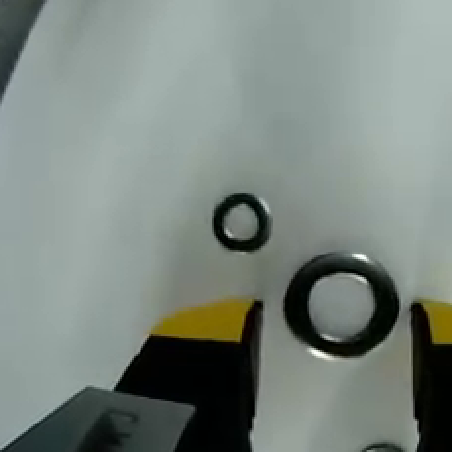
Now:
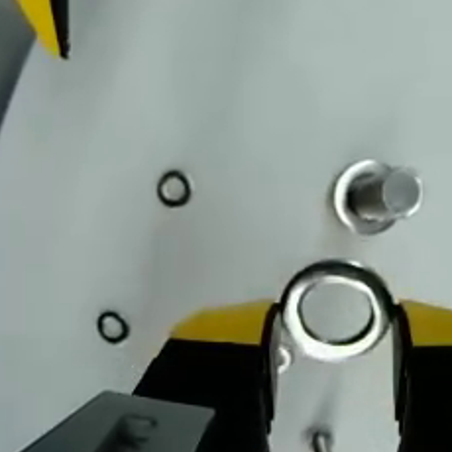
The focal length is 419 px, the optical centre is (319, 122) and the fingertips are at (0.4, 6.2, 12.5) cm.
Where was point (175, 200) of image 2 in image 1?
[243, 239]
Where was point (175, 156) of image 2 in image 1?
[242, 174]
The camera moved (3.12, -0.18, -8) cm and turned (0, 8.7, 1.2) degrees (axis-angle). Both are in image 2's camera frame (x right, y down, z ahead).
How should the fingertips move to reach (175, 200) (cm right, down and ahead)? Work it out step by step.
Match in image 1: (243, 239)
Lens distortion: small
Corrected for the turn = (243, 239) rotated by (0, -8.7, -1.2) degrees = (178, 246)
Shift in y = 246 - 200 = 46 px
Pixels from centre = 246 - 122 = 124 px
Depth = (focal length * move down - pixels from centre * move ahead) / shift = (419 * (-0.18) - 124 * (-8)) / 46 = (-75.42 - (-992)) / 46 = 916.58 / 46 = 19.9 cm
Right of the camera: about -7.2 cm
Down from the camera: about 3.9 cm
From the fingertips = (right, down, depth) - fingertips = (-7.2, 3.9, 19.9) - (0.4, 6.2, 12.5) = (-7.6, -2.3, 7.4) cm
Between the fingers? no
